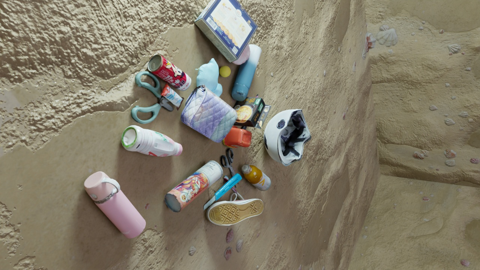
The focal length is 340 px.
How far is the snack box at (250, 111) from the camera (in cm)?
129.0
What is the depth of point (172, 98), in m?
0.99
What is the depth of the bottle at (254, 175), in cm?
142.1
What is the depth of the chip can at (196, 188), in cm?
111.0
